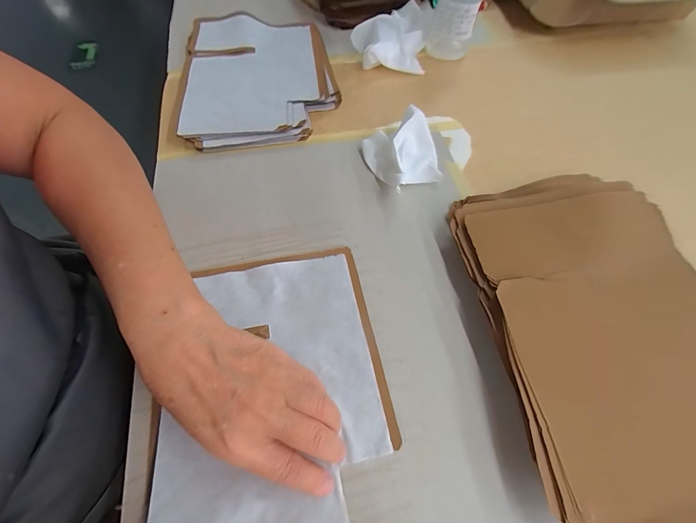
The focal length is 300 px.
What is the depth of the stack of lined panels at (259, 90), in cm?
44.0
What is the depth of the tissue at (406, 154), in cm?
36.3
